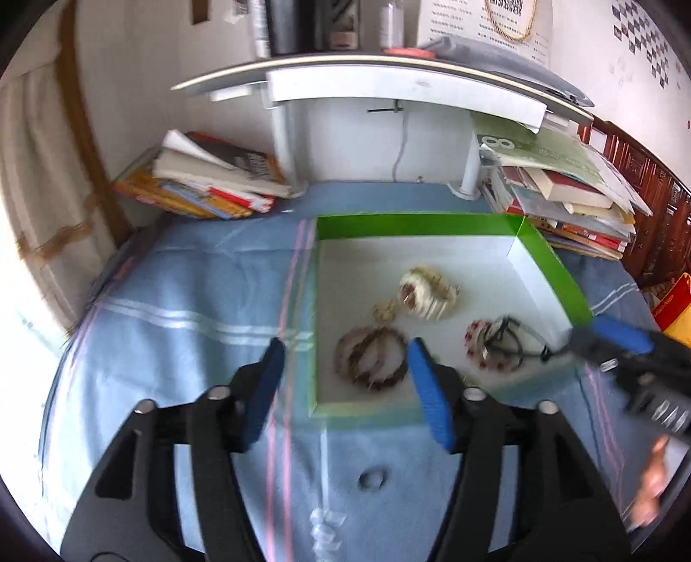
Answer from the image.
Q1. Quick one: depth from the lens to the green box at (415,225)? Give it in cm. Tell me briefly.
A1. Somewhere near 29.4 cm.

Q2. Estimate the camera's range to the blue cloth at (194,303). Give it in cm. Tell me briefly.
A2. Depth: 28.6 cm.

